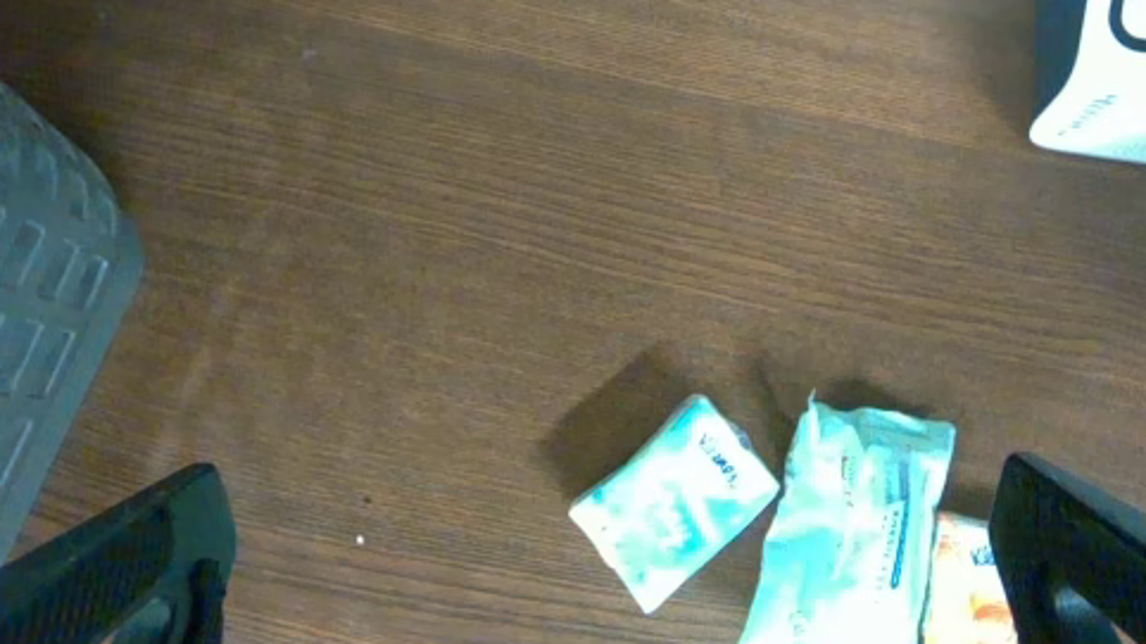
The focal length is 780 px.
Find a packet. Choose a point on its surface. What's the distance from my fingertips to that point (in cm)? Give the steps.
Where the fingertips would meet: pixel (610, 502), depth: about 9.5 cm
Packet: pixel (666, 512), depth: about 31.6 cm
Forward = object depth - fingertip depth = 31.6 - 9.5 = 22.1 cm
Right of the fingertips: about 2.1 cm
Down from the fingertips: about 8.2 cm
Distance = sqrt(forward^2 + right^2 + down^2) = sqrt(22.1^2 + 2.1^2 + 8.2^2) = 23.7 cm
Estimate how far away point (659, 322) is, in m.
0.370
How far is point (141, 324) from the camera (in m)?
0.359
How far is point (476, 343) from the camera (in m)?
0.363
